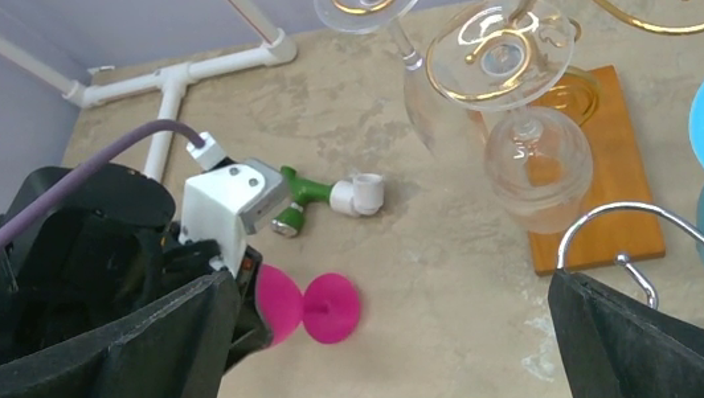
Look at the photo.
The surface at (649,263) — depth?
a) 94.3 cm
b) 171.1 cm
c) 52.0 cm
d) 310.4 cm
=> c
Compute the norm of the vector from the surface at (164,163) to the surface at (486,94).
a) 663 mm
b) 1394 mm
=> a
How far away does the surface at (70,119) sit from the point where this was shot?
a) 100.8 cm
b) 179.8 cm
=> a
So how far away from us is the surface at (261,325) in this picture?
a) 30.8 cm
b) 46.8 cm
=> b
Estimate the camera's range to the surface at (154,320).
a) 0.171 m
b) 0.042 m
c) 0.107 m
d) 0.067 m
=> c
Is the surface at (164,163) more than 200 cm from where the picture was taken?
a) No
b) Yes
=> a
